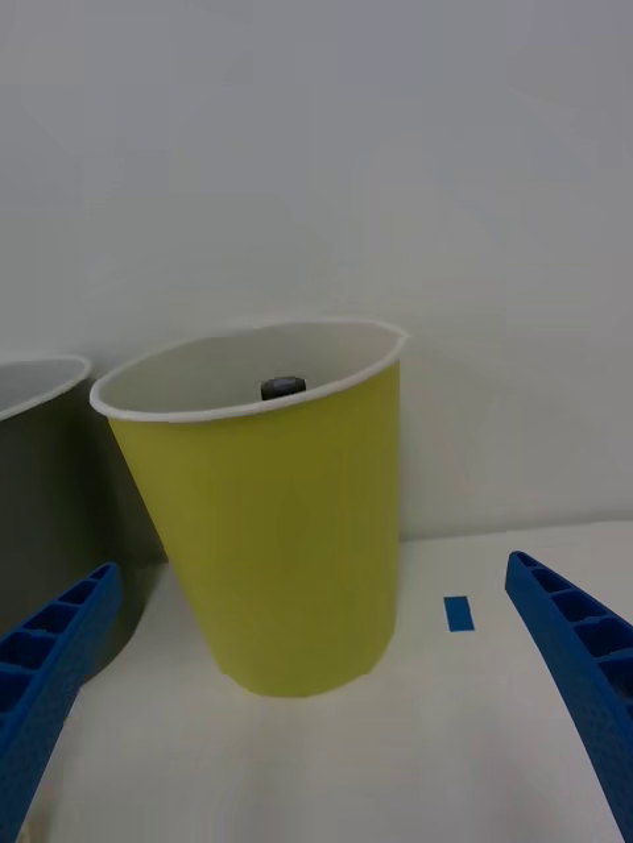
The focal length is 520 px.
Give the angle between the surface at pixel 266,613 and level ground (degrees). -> 85°
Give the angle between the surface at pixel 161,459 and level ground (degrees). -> 80°
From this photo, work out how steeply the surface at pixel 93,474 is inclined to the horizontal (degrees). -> 84°
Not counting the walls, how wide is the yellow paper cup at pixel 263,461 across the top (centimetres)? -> 18.9 cm
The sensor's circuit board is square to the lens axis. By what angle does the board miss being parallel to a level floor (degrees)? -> 68°
